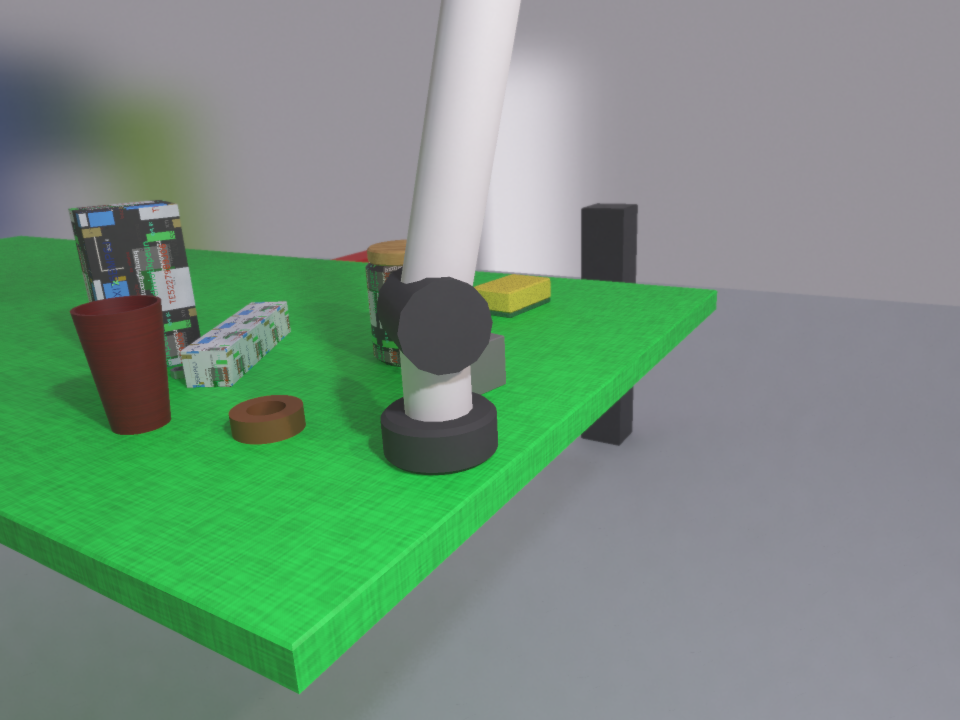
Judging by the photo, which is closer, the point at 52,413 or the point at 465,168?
the point at 465,168

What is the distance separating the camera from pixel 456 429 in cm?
49.7

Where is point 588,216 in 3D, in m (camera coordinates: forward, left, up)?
(2.409, -0.365, 0.483)

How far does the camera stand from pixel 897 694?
1.463m

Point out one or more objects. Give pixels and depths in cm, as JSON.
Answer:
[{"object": "cup", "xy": [127, 360], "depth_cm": 57.6}]

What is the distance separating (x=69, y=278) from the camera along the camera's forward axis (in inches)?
50.71

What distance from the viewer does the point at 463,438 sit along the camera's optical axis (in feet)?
1.634

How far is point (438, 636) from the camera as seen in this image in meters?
1.691

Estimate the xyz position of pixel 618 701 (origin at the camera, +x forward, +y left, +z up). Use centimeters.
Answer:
(147.9, -28.6, -70.5)

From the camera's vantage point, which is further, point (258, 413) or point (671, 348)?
point (671, 348)

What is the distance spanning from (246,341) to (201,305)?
0.344 m

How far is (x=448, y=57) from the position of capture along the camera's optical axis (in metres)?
0.448

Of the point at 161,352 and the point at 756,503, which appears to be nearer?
the point at 161,352

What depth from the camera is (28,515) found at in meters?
0.479

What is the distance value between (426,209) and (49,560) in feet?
1.098

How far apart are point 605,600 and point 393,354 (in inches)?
50.64

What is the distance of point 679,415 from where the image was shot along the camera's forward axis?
285.0 centimetres

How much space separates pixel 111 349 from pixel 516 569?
5.005 feet
